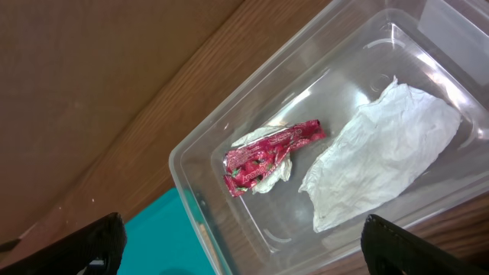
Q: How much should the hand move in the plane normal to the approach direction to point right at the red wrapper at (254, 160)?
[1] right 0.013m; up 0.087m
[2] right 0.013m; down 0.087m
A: 2
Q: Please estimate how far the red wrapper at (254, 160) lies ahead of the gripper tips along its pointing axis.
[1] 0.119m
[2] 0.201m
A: 2
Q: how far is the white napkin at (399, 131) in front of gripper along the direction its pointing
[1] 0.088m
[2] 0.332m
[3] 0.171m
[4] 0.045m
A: 3
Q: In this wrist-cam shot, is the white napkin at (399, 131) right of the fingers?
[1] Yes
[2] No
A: 1
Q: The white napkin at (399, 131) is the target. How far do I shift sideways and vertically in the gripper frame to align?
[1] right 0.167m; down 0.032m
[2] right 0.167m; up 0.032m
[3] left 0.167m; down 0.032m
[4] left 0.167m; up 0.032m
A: 1
